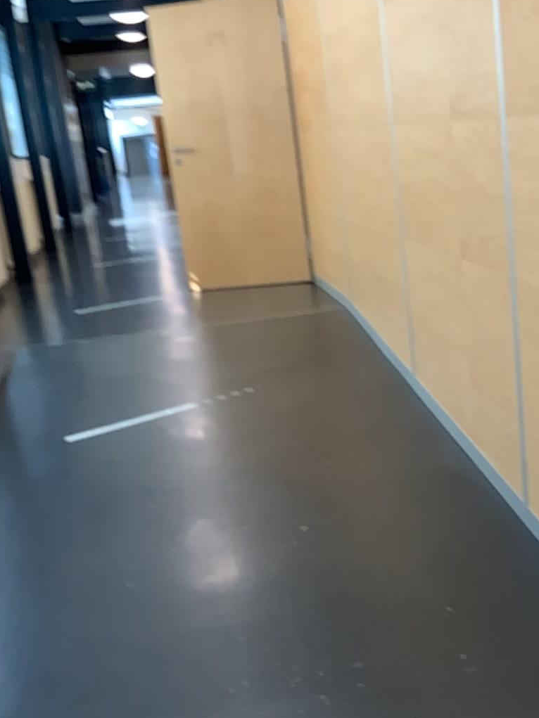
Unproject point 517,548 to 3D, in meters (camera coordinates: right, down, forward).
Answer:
(0.81, 0.62, 3.64)

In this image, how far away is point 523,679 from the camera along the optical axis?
2.88m

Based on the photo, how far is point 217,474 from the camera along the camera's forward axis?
4.58 metres

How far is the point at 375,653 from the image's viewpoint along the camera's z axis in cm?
309

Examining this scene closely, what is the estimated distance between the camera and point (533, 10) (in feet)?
10.3

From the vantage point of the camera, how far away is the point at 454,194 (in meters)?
4.15

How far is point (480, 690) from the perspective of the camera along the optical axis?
286 cm

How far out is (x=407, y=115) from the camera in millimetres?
4592

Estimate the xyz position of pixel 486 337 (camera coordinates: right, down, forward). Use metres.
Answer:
(0.75, -0.08, 3.92)

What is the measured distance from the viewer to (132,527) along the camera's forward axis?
13.6 feet

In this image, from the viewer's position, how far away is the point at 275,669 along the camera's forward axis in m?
3.08

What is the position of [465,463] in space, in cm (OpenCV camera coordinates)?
(77, 41, 441)
